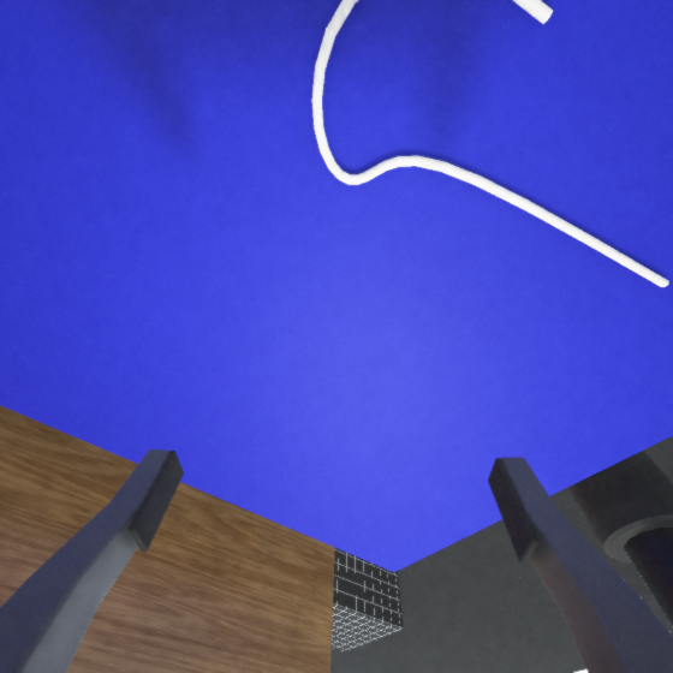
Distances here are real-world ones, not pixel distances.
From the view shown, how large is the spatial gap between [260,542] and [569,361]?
1.515 feet

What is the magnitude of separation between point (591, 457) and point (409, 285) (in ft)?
0.774

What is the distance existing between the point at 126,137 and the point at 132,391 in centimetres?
18.2

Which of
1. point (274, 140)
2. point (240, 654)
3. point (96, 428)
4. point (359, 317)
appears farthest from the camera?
point (240, 654)

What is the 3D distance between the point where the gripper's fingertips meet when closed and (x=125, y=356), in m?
0.205

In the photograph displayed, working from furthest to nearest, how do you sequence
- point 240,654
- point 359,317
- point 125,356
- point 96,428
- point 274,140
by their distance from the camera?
point 240,654 → point 96,428 → point 125,356 → point 359,317 → point 274,140

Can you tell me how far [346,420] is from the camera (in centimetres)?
27.5

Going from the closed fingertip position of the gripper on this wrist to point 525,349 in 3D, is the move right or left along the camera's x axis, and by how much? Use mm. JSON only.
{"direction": "right", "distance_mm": 132}

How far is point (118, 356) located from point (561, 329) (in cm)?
31.2

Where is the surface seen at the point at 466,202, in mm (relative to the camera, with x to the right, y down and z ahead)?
(71, -73, 181)

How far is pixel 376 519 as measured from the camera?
354mm

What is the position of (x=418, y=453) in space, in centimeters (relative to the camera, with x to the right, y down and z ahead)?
(7.2, 10.3, 29.5)

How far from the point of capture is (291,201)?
184mm

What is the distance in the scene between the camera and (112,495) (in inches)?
16.06

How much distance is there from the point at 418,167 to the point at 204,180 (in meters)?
0.114

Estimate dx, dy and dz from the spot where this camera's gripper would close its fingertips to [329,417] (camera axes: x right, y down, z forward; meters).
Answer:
(-0.004, 0.022, 0.158)

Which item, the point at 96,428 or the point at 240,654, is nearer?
the point at 96,428

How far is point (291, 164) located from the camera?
0.572ft

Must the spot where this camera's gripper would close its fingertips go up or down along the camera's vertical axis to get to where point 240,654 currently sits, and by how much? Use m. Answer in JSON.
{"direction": "down", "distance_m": 0.320}

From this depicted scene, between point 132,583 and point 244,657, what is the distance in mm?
154

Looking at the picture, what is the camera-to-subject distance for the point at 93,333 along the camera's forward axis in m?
0.237

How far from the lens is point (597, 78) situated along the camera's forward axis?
15.1 cm

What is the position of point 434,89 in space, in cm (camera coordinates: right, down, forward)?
(4.5, -11.5, 15.5)

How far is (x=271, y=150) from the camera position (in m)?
0.171

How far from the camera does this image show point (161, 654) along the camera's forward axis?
13.52 inches

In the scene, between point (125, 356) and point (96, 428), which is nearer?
point (125, 356)
